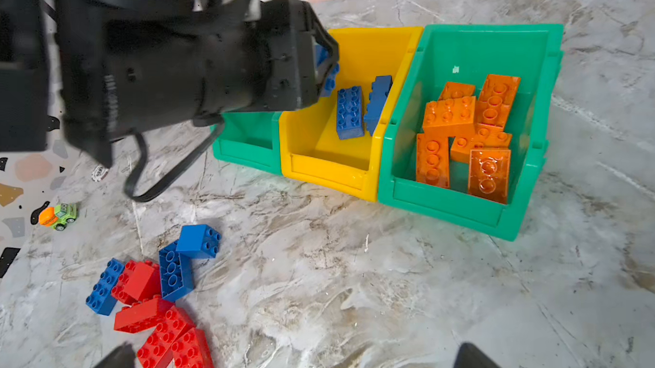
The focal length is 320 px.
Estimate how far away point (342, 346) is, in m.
0.309
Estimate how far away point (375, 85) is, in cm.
39.4
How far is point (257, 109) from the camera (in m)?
0.236
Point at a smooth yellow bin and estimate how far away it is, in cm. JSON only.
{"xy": [367, 56], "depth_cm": 40.4}
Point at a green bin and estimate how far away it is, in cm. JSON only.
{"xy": [461, 52], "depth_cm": 34.3}
